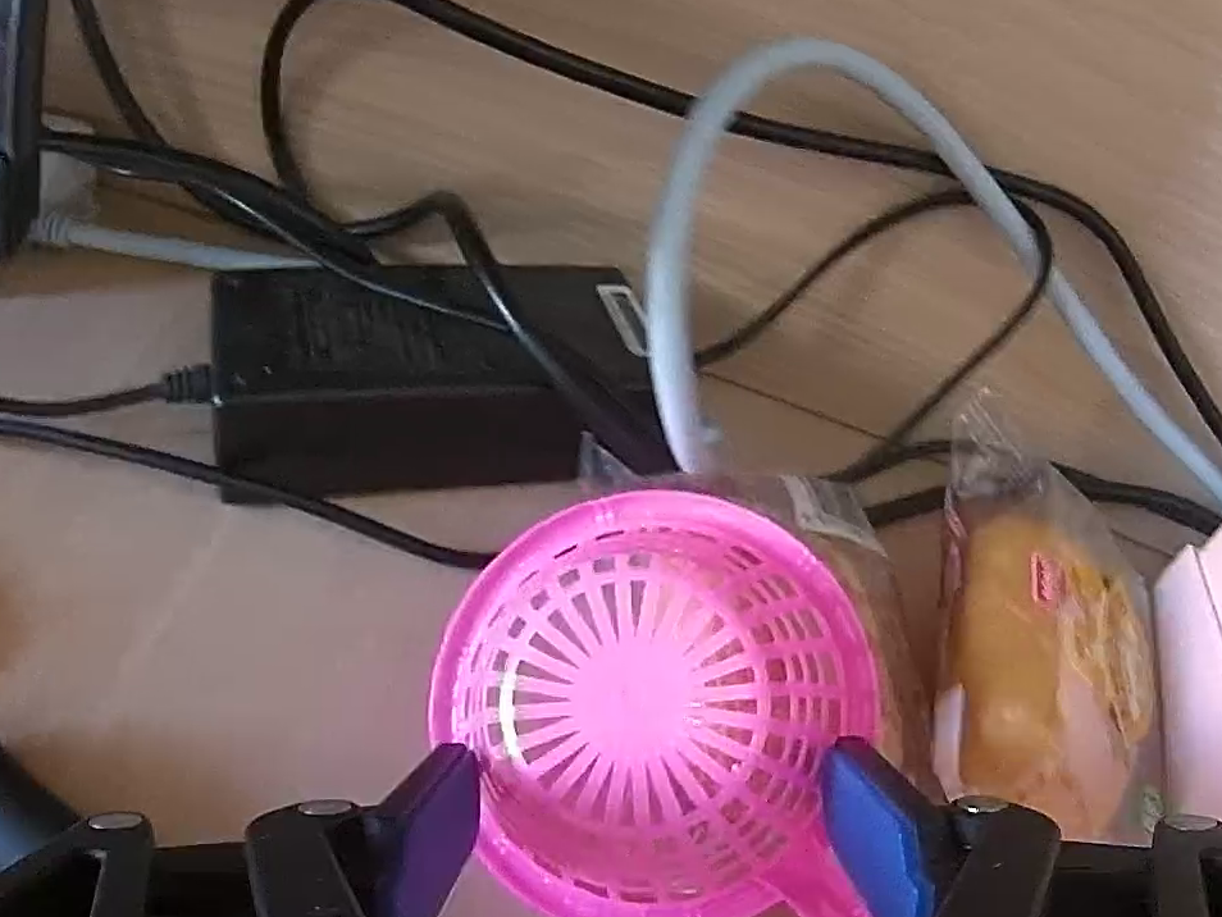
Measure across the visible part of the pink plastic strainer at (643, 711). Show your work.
True span ≈ 6.9 cm
Opposite edges: (530, 903), (760, 516)
Span in the image = √((760 − 530)² + (903 − 516)²) = 450 px
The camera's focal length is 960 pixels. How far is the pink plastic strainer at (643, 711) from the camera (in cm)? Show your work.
Distance from the camera = focal length × true span / span in the image = 960 × 6.9 / 450 = 14.7 cm
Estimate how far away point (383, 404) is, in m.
0.194
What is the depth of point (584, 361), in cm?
20.9
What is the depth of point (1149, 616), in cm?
20.5
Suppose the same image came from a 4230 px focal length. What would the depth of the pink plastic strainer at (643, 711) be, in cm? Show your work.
Distance from the camera = focal length × true span / span in the image = 4230 × 6.9 / 450 = 64.9 cm
